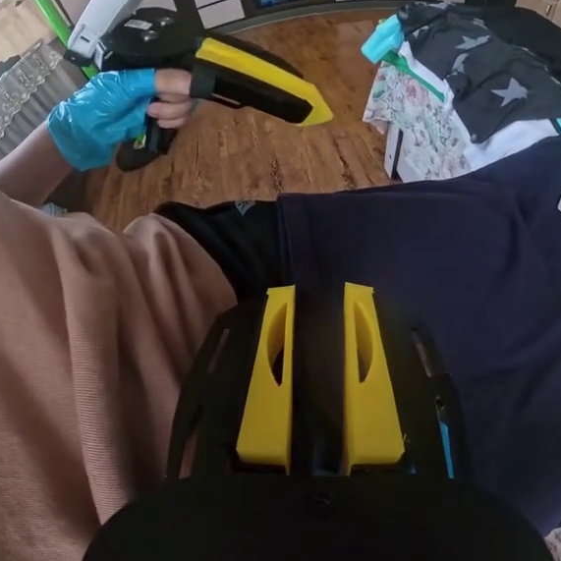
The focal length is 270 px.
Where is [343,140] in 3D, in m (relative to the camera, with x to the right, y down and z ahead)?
(0.382, -0.910, 1.605)

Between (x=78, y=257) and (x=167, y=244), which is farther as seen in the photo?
(x=167, y=244)

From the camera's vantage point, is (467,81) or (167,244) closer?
(167,244)

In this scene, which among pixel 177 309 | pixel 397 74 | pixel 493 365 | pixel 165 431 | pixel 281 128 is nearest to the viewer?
pixel 165 431

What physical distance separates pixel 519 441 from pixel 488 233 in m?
0.302

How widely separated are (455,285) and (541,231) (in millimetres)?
237

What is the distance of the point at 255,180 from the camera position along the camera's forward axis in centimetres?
161.0

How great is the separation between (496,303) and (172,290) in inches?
15.12

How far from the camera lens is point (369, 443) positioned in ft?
0.189

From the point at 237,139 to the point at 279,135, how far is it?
0.310m

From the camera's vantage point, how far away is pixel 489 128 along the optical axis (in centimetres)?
44.5

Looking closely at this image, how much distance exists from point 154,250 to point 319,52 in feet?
9.784

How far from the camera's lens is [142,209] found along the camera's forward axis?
1765 millimetres

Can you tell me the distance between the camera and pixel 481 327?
11.08 inches

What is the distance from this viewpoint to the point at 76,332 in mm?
135

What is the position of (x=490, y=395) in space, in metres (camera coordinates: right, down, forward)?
(0.253, 0.141, 0.251)

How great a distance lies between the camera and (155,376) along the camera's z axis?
166mm

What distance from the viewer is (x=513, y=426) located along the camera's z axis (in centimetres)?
23.2

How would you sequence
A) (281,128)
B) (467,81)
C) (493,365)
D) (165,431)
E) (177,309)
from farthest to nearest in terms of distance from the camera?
(281,128), (467,81), (493,365), (177,309), (165,431)

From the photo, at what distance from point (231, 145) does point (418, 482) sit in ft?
6.702

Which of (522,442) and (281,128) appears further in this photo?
(281,128)

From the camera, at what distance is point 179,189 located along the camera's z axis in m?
1.744

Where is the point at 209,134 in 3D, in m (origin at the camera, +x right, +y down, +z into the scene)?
(-0.564, -1.108, 1.913)
